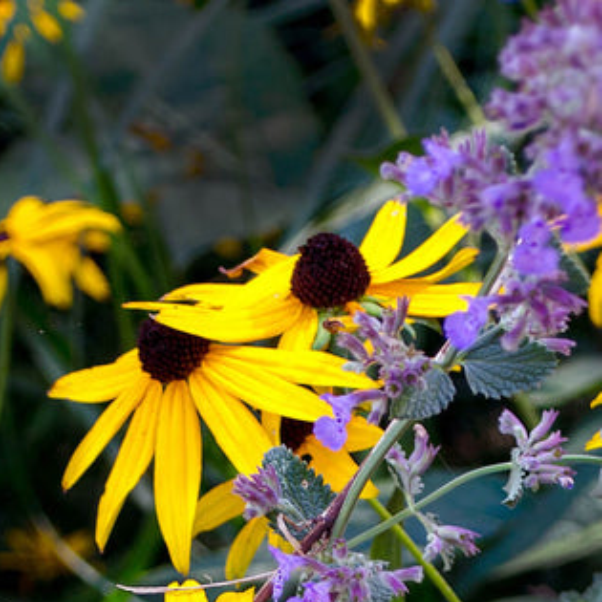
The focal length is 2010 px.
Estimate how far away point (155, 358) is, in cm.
36.9
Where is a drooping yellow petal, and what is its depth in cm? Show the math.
Pixel: (178, 471)
Opposite edges: (178, 383), (178, 570)
Apparent span = 570 - 383 = 187 px
Physical span ~ 3.4 cm
Distance from the camera = focal length * physical span / apparent span = 2010 * 3.4 / 187 = 36.5 cm
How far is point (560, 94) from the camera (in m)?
0.26
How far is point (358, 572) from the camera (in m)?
0.30
